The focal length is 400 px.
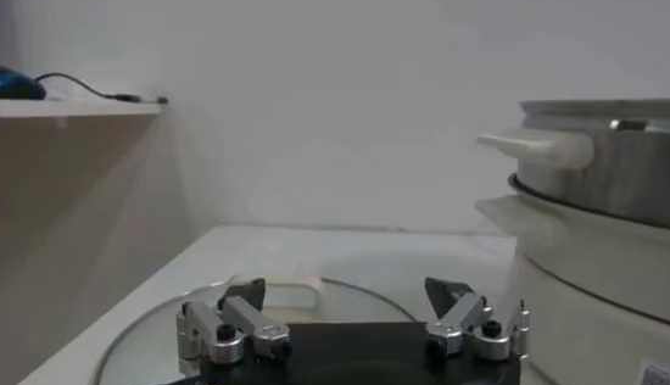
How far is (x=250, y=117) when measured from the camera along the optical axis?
0.674 metres

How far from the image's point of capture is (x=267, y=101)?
2.188ft

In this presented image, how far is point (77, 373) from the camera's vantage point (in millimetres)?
318

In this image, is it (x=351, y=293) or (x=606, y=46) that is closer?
(x=351, y=293)

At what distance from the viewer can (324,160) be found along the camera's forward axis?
0.684 meters

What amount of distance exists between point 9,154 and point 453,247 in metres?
0.795

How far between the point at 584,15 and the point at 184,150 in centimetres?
67.5

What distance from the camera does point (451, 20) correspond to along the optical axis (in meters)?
0.622

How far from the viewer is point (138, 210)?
71.7cm

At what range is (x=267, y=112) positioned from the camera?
0.671 meters

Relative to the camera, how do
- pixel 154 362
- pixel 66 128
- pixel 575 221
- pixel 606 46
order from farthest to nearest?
pixel 66 128 > pixel 606 46 > pixel 154 362 > pixel 575 221

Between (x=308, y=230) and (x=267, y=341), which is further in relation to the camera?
(x=308, y=230)

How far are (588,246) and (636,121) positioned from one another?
0.084 m

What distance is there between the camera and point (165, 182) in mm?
705

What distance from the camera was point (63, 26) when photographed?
65.9 cm

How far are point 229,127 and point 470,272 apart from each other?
0.445 meters

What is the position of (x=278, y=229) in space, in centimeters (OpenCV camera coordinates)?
(-9.9, 6.4, 69.6)

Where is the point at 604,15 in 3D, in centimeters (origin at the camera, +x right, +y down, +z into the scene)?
(40.6, -26.7, 60.6)

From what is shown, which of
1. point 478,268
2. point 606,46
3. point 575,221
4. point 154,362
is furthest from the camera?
point 606,46

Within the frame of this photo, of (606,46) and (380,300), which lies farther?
(606,46)

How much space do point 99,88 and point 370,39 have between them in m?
0.472

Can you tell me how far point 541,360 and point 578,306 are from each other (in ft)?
0.201

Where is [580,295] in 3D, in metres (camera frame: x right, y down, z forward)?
(0.168, 0.071, 0.277)
